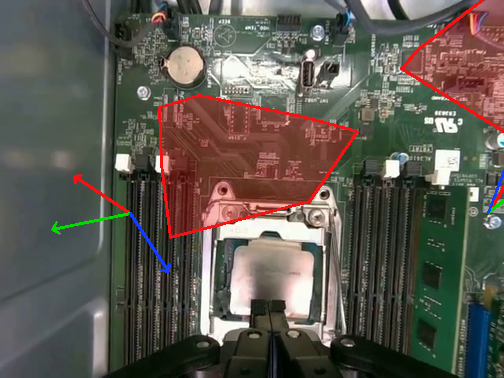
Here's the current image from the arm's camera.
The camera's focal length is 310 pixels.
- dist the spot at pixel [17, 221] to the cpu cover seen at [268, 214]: 10.9 cm.
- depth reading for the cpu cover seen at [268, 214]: 16.8 cm.
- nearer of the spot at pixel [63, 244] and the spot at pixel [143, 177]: The spot at pixel [63, 244].
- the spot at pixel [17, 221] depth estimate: 11.0 cm.
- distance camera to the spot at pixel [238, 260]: 16.6 cm.
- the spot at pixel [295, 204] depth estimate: 16.7 cm.
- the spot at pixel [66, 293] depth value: 14.1 cm.
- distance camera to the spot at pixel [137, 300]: 17.7 cm.
